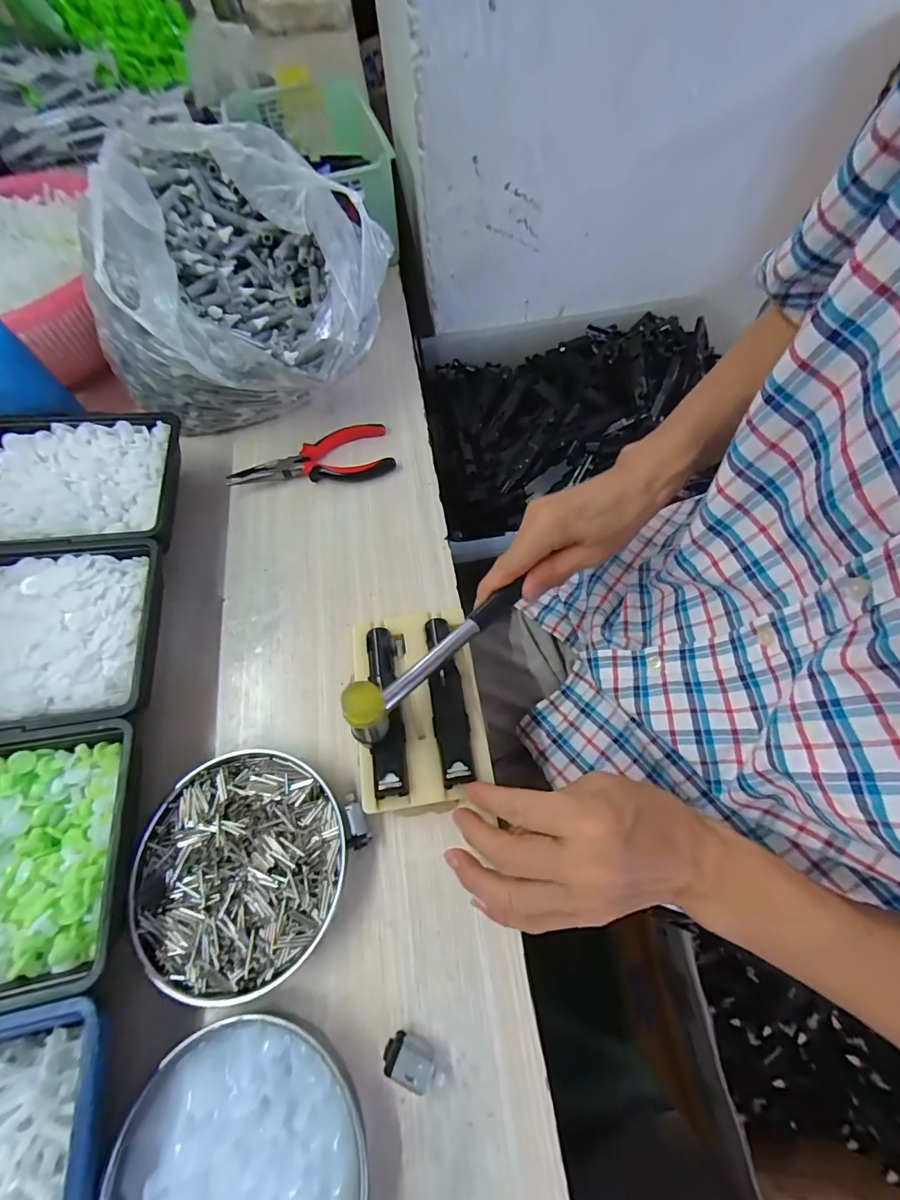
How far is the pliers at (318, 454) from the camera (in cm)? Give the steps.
Edge pixels: (227, 477), (396, 464)
Physical span across the view ≈ 16.8 cm
Apparent span = sqrt((396 - 227)^2 + (477 - 464)^2) = 169 px
Focal length ≈ 450 px
Distance from the camera = focal length * physical span / apparent span = 450 * 16.8 / 169 = 44.7 cm
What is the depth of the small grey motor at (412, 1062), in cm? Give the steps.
Edge pixels: (410, 1032), (410, 1092)
Physical span across the view ≈ 3.4 cm
Apparent span = 1092 - 1032 = 60 px
Distance from the camera = focal length * physical span / apparent span = 450 * 3.4 / 60 = 25.5 cm
